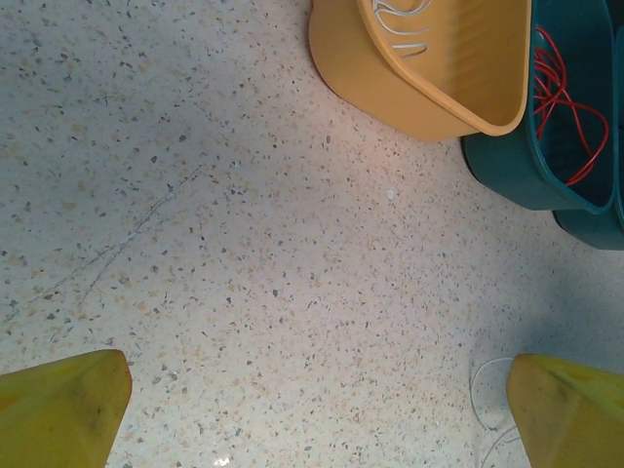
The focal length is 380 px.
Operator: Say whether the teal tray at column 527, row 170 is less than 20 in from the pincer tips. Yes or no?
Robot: yes
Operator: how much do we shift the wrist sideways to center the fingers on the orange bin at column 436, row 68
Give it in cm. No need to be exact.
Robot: Should be 10 cm to the right.
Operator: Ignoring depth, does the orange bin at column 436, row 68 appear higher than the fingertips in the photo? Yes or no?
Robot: Yes.
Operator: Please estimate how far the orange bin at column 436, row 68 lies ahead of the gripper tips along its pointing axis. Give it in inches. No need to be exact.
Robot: The orange bin at column 436, row 68 is 11 in ahead.
